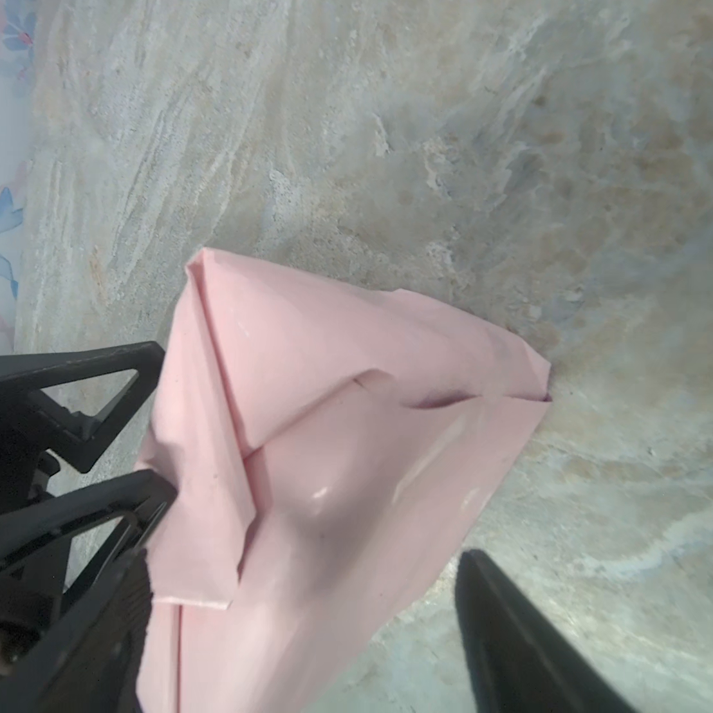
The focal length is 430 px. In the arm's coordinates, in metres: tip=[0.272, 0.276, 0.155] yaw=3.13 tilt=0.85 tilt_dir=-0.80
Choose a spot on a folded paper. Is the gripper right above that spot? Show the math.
Folded paper: at (321, 409)
Where the gripper would land: (357, 539)
Gap right in the picture ≈ -0.008 m
Gap up in the picture ≈ 0.031 m
Picture right, in the arm's axes = (cos(yaw), sin(yaw)) = (cos(3.13), sin(3.13)) = (-1.000, 0.012)
Picture up, in the arm's axes = (-sin(yaw), cos(yaw)) = (-0.012, -1.000)
Move = gap right × picture right + gap up × picture up = -0.008 × (-1.000, 0.012) + 0.031 × (-0.012, -1.000) = (0.008, -0.031) m
Target = tip + move = (0.272, 0.276) + (0.008, -0.031) = (0.280, 0.245) m
Distance to move = √(0.008² + (-0.031)²) = 0.032 m
Lined up (within 0.02 m)? 0.032 ≥ 0.02, so no
